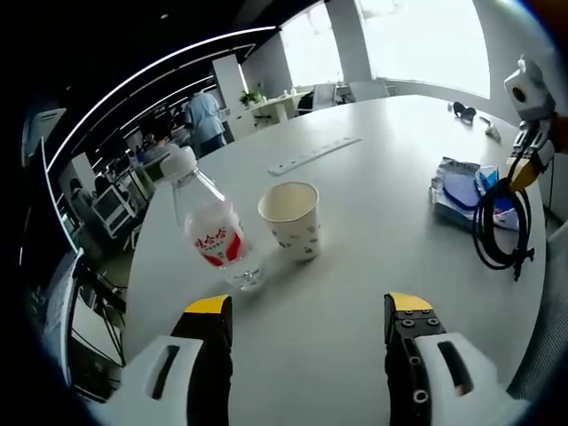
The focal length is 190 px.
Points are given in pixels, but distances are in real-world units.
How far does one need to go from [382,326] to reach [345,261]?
0.09 metres

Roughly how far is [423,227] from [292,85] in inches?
182.46

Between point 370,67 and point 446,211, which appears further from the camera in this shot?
point 370,67

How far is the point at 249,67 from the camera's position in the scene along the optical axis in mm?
4454

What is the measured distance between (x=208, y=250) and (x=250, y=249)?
0.156 ft

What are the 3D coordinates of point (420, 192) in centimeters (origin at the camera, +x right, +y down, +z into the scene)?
(20.8, -4.6, 28.3)

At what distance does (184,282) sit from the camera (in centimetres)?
24.7

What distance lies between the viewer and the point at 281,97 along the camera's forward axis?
114.25 inches

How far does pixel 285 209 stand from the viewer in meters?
0.23

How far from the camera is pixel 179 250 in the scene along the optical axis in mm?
309

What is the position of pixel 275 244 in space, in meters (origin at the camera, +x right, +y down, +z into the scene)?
(-0.039, 0.039, 0.271)

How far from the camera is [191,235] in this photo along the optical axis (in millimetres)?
145

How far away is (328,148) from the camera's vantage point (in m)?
0.50

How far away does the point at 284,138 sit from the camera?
2.170 feet

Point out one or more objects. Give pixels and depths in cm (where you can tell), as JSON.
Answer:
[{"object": "clear water bottle", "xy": [211, 235]}, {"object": "white table", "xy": [355, 293], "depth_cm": 18.9}, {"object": "white power strip", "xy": [312, 153], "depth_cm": 49.4}, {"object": "paper cup", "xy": [291, 218]}, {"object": "coiled black cable", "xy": [499, 222]}]

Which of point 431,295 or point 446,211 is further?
point 446,211

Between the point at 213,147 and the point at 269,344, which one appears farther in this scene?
the point at 213,147

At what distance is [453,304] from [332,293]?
143mm
